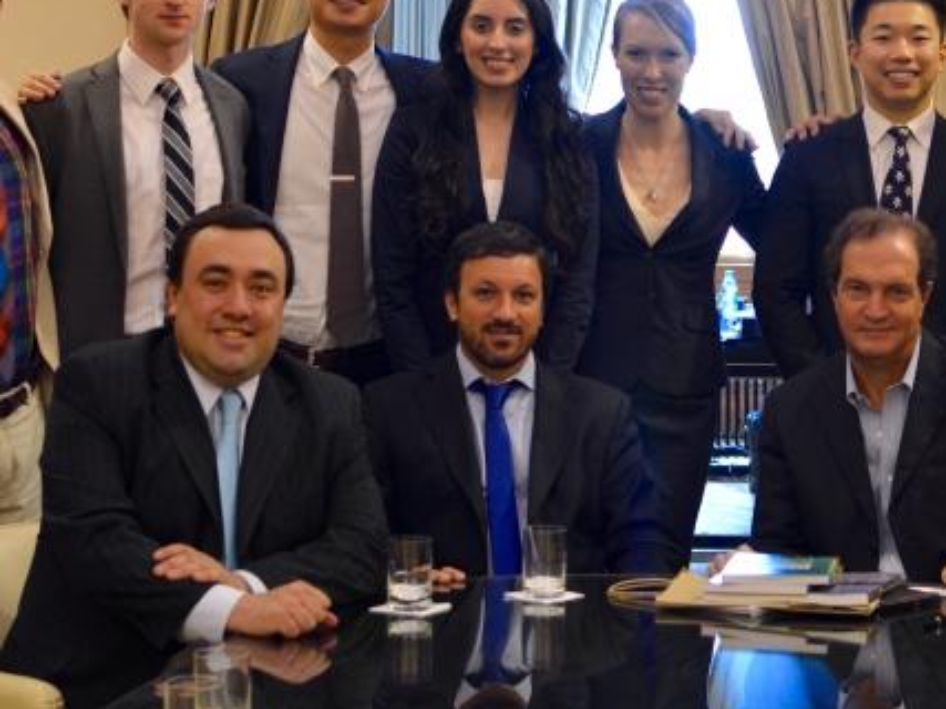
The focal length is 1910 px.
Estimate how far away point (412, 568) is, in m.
2.66
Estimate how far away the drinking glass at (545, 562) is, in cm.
273.6
